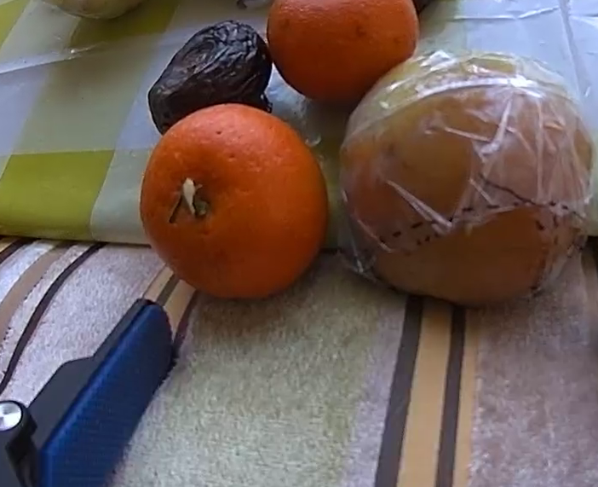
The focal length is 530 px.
From the lens, pixel x=462, y=27 is about 14.8cm away.
The range from the camera to pixel x=301, y=411 is 10.4cm.
In camera coordinates, pixel x=594, y=380 has a depth of 9.4cm.
The Euclidean distance from pixel x=594, y=380 to pixel x=54, y=0 measures 21.5cm.
Measured in 3D, the distance from pixel x=462, y=27 to pixel x=301, y=411 is 12.1cm.
Comparing how far pixel x=293, y=179 and pixel x=260, y=26 are from the camera, the nearer is pixel x=293, y=179.
Taking pixel x=202, y=309 as the reference, pixel x=54, y=0 is farther away by 4.8cm.
